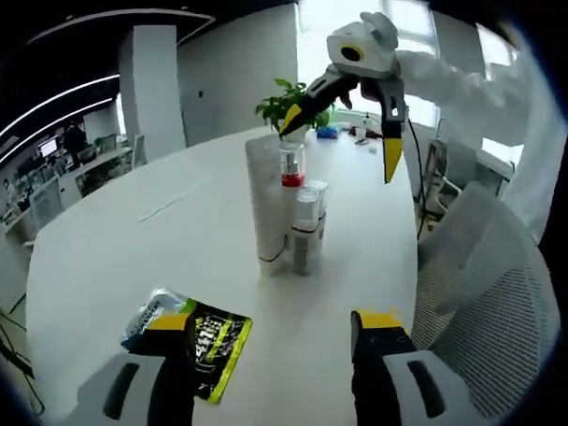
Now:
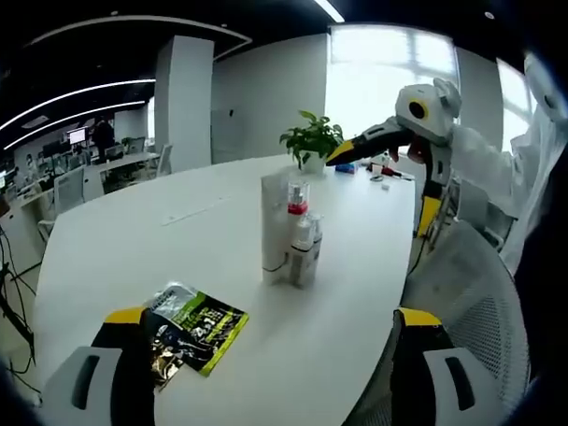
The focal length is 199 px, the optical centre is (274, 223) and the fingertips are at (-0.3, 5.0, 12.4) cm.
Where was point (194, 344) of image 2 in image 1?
[194, 367]
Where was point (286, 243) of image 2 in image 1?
[285, 224]
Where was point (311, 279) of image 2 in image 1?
[317, 264]
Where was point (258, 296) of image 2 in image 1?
[258, 294]
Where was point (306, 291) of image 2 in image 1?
[313, 279]
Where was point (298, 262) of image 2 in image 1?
[303, 246]
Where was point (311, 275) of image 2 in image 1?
[317, 258]
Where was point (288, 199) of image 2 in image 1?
[281, 169]
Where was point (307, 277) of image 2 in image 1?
[314, 262]
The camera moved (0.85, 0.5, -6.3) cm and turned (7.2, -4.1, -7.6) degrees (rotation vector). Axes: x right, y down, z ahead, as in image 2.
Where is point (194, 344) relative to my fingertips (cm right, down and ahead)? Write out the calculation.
Match in image 1: (194, 367)
Lens distortion: too large to triangulate
Depth ~ 21.4 cm
Right of the camera ~ -10.7 cm
Down from the camera ~ 16.2 cm
From the fingertips = (right, down, depth) - fingertips = (-10.7, 16.2, 21.4) - (-0.3, 5.0, 12.4) = (-10.4, 11.2, 9.0) cm
Would closing now pinch that exact spot? no
